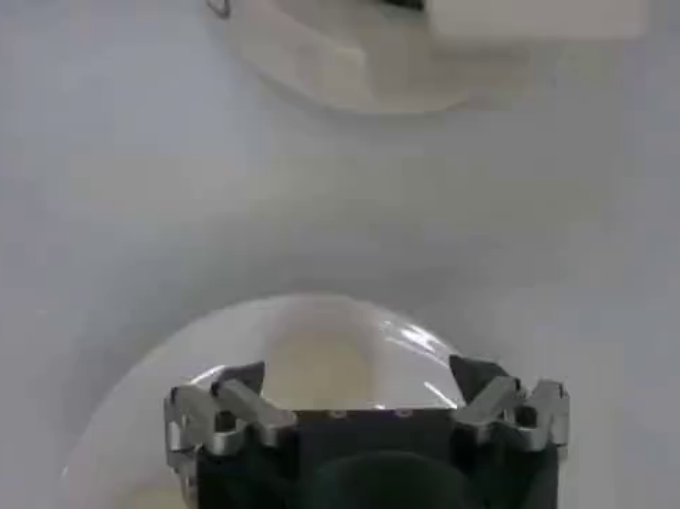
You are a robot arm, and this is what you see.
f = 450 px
Input: Give me the range from the camera to the surface at <205, 487>. (in cm) A rough figure will do.
Output: 11
Input: Is the gap between the camera and the surface at <608, 252> smaller than 80 centimeters? Reply YES or NO.
Output: YES
Input: What depth would a depth sensor at the camera report for the surface at <315, 104>, in cm? A rough figure will do.
Output: 34
Input: What distance separates the surface at <126, 132> from the camera, in cm? A rough figure will do.
Output: 32
Input: Can you measure the surface at <205, 487> to the surface at <126, 132>, in cm? A rough figure will do.
Output: 28
Input: Is it the surface at <280, 448> or the surface at <220, 22> that's farther from the camera?
Output: surface at <220, 22>
